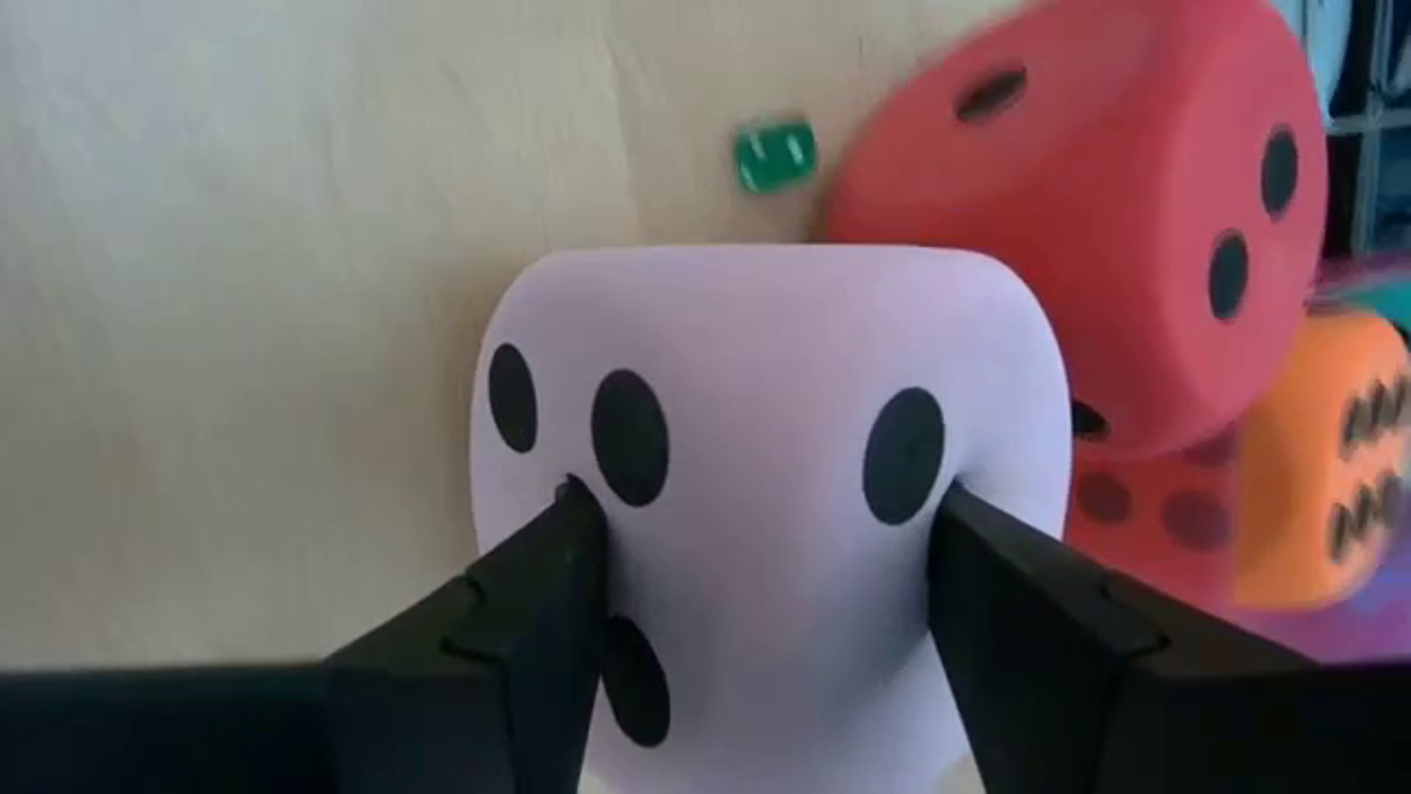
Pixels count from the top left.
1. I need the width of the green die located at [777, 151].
~1.4 cm.
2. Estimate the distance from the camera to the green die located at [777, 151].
~16.1 cm.
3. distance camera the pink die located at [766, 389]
~8.0 cm.
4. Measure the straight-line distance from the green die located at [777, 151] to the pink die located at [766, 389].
~9.8 cm.
